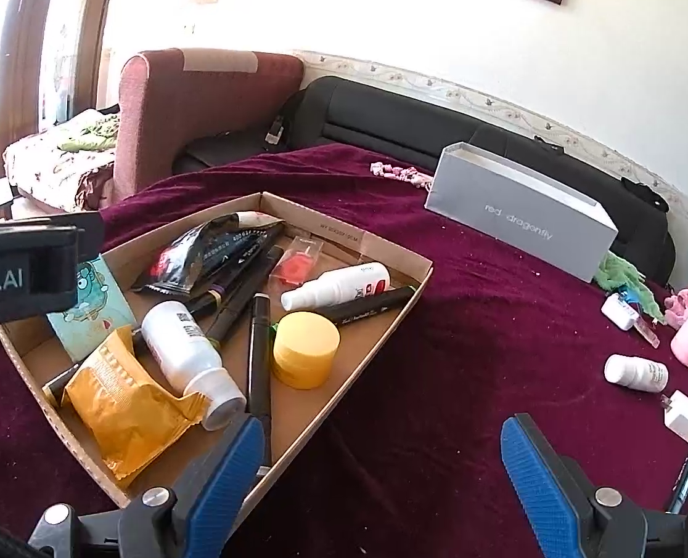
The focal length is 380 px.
which one closer to camera, the worktop at (x=462, y=348) or the surface at (x=497, y=59)?
the worktop at (x=462, y=348)
Let me know how far beyond the surface at (x=430, y=533) the surface at (x=501, y=328) sits along the viewing direction. A rough figure will do.
7 in
Tell me: the surface at (x=561, y=244) or the surface at (x=432, y=167), which is nearer the camera?
the surface at (x=561, y=244)
Which is farther away in this picture, the surface at (x=363, y=515) or the surface at (x=171, y=98)?
the surface at (x=171, y=98)
What's the length of the vector from the surface at (x=497, y=59) to the surface at (x=432, y=167)? A rough figure will do.
25 in
Measure the surface at (x=561, y=244) to the worktop at (x=462, y=348), straight line. A rough figure will do.
12 in
